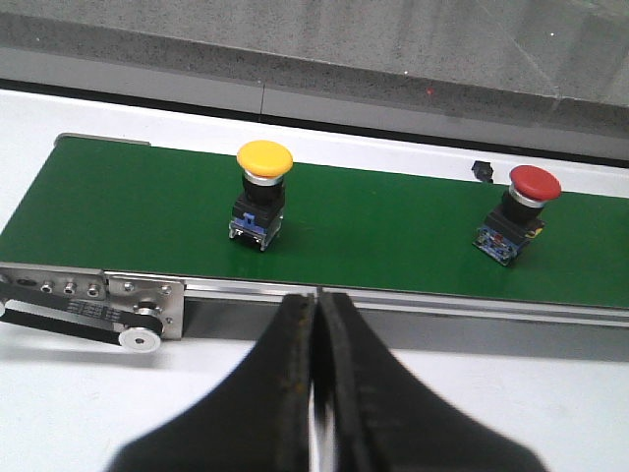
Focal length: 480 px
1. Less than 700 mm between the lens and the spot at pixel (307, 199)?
Yes
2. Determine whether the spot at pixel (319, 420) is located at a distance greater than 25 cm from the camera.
No
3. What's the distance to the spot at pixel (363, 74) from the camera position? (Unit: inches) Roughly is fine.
The spot at pixel (363, 74) sits about 23 in away.
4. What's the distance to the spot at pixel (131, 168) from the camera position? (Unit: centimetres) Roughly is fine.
The depth is 41 cm.
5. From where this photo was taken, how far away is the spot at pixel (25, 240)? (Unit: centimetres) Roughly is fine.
That's 33 cm.
